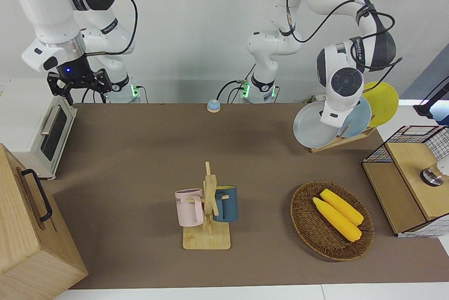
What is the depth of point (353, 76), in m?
0.635
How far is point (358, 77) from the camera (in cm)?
63.2
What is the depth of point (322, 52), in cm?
71.3
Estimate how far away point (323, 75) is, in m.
0.710
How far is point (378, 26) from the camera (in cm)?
66.5
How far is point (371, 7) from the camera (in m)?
0.683
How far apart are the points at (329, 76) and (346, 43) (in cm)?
10.5
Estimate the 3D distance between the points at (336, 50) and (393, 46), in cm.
12.6
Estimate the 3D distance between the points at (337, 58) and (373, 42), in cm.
8.7
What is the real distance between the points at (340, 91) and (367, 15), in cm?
23.2
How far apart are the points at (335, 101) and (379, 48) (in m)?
0.156
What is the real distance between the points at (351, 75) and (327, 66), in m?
0.077
